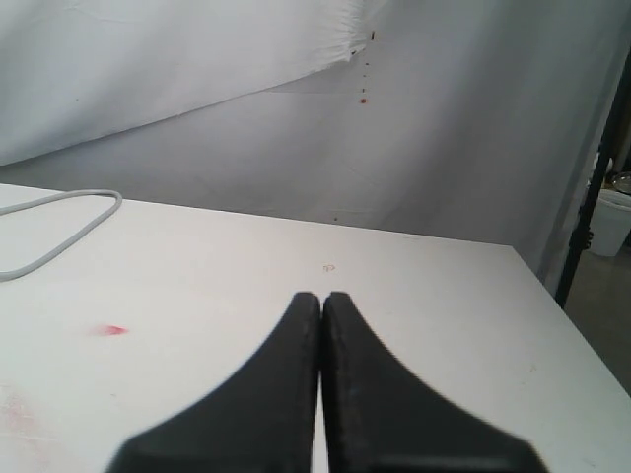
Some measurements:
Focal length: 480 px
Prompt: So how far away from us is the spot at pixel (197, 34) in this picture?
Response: 67.7 cm

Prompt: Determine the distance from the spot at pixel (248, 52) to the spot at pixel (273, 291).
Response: 36.6 cm

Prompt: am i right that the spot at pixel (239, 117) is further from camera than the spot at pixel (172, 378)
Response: yes

